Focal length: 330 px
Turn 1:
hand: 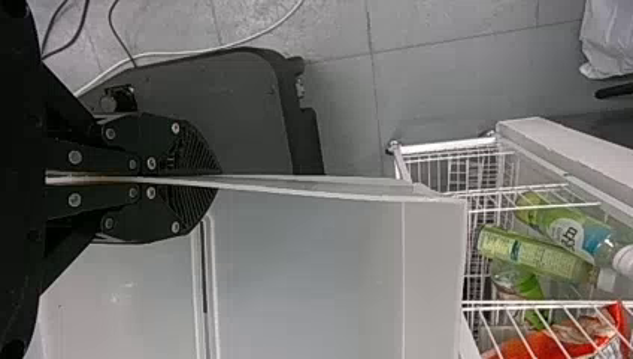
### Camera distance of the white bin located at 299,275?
0.224 m

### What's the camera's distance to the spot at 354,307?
0.222 m

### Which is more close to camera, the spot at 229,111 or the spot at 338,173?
the spot at 229,111

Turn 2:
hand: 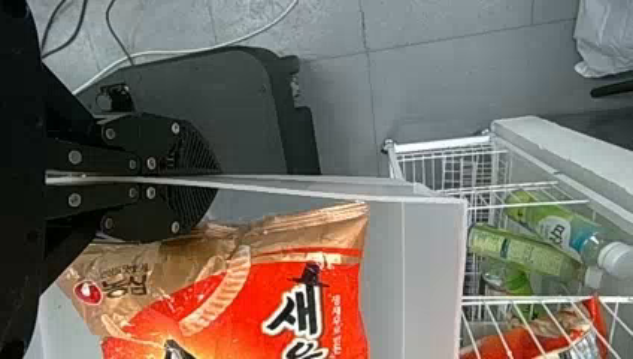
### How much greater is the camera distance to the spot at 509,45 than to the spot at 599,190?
0.343 m

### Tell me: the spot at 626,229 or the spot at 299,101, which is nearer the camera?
the spot at 626,229

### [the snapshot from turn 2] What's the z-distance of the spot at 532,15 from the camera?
0.774 m

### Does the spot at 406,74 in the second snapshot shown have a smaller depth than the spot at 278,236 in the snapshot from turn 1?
nope

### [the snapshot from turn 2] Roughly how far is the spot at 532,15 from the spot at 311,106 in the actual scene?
0.589 m

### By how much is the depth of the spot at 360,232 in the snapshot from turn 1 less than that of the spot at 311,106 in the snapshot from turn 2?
0.719 m

